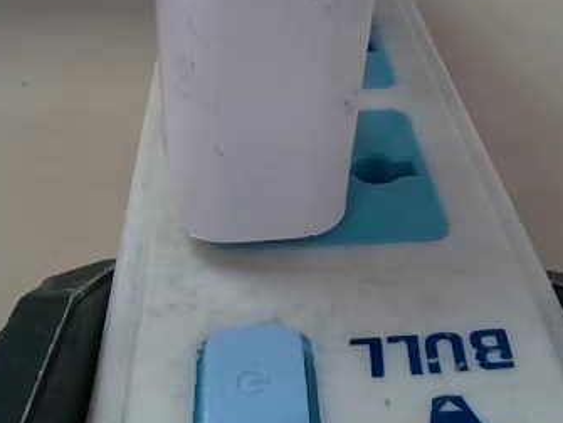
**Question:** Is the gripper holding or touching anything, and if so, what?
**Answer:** The dark gripper fingers appear to be on either side of the white power strip, although any actual contact is not clearly visible.

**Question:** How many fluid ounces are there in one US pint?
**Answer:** There are 16 US fluid ounces in one US pint.

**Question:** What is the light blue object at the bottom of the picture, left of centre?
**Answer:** It is a switch bearing a power symbol.

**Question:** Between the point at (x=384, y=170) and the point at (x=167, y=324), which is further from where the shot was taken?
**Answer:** The point at (x=384, y=170)

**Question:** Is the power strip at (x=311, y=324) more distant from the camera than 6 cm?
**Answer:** Yes

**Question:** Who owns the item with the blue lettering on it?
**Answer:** The photograph does not show who owns it, so that cannot be determined.

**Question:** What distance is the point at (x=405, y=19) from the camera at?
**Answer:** 14.3 cm

